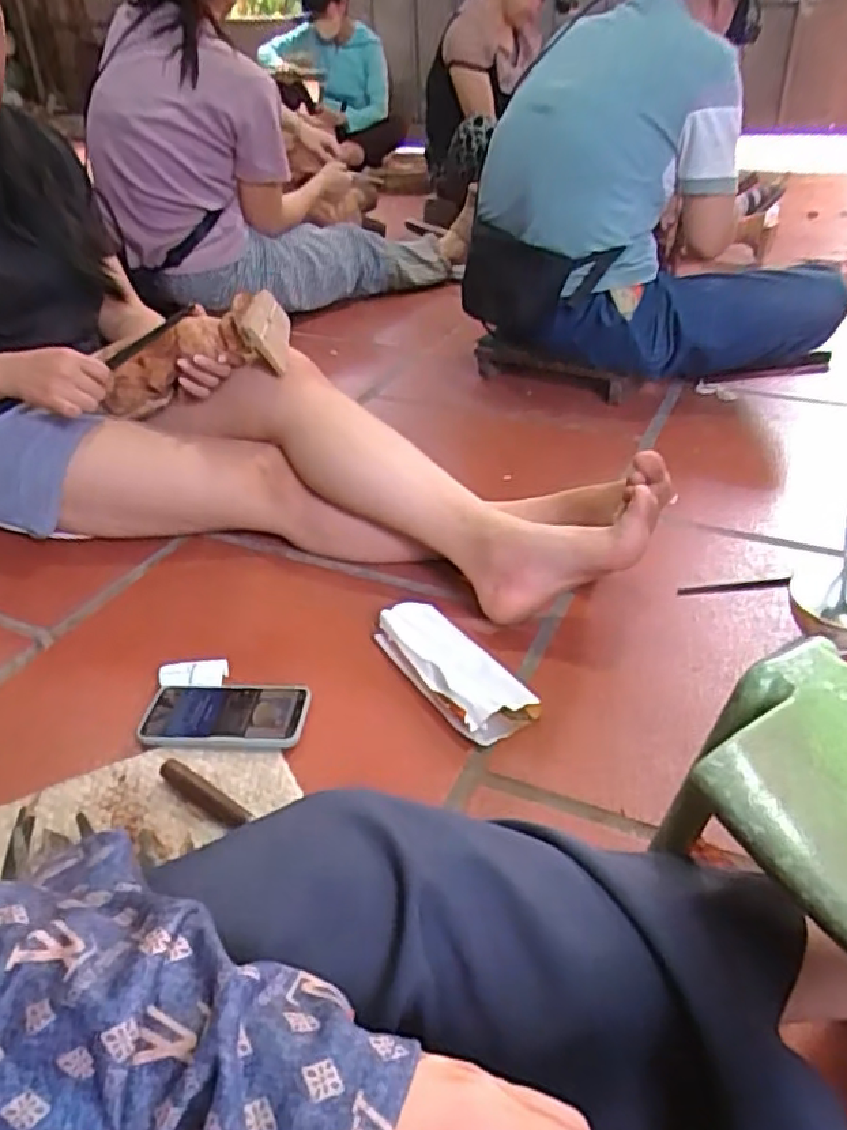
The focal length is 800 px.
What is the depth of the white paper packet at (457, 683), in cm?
83.1
